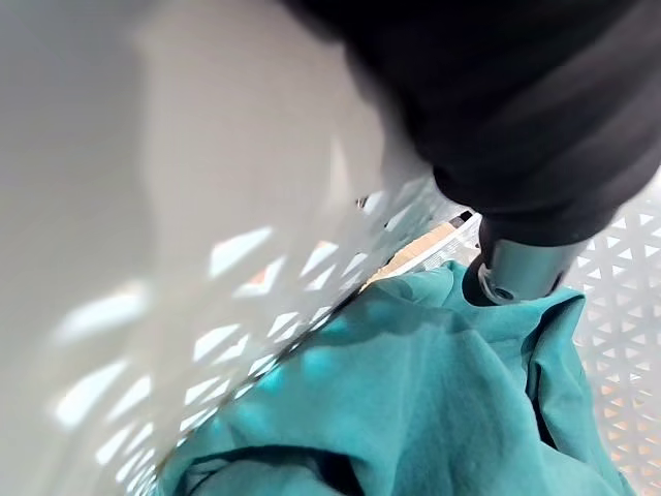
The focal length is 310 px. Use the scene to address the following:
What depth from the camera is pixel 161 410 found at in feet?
0.24

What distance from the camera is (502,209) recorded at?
0.06m

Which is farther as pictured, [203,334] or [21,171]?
[203,334]

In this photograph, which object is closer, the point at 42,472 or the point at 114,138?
the point at 114,138

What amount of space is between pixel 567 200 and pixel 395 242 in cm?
5.0

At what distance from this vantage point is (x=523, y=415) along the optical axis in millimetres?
105

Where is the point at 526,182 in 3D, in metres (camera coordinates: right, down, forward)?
(0.032, -0.013, 0.054)

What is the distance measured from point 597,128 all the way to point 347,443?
9.5cm

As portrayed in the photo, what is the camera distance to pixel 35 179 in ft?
0.09

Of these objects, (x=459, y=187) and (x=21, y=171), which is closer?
(x=21, y=171)

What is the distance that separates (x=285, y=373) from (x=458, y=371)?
5.9 centimetres

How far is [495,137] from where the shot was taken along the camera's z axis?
51mm

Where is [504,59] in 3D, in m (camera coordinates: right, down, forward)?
(0.022, -0.026, 0.041)

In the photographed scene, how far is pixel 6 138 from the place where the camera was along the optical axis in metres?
0.03

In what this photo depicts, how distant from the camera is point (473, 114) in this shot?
0.163 ft

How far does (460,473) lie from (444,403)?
0.02m

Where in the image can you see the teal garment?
[413, 393]

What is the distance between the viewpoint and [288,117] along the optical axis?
3.7cm
